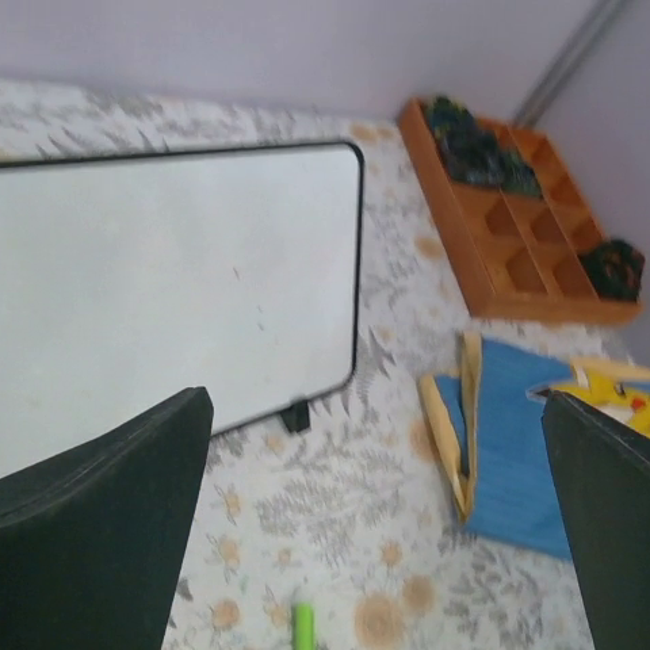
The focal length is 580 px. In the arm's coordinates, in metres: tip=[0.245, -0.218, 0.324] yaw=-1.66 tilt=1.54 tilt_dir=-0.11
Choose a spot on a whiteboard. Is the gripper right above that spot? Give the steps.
Whiteboard: at (96, 283)
Where the gripper would land: (176, 633)
Error right in the picture ≈ -0.101 m
Error up in the picture ≈ 0.152 m
Picture right, in the arm's axes = (cos(yaw), sin(yaw)) = (cos(-1.66), sin(-1.66)) = (-0.089, -0.996)
Picture up, in the arm's axes = (-sin(yaw), cos(yaw)) = (0.996, -0.089)
Move = error right × picture right + error up × picture up = -0.101 × (-0.089, -0.996) + 0.152 × (0.996, -0.089) = (0.160, 0.087) m
Goal = tip + move = (0.245, -0.218) + (0.160, 0.087) = (0.405, -0.131) m
Length of the move = √(0.160² + 0.087²) = 0.182 m
Lined up (within 0.02 m)? 0.182 ≥ 0.02, so no
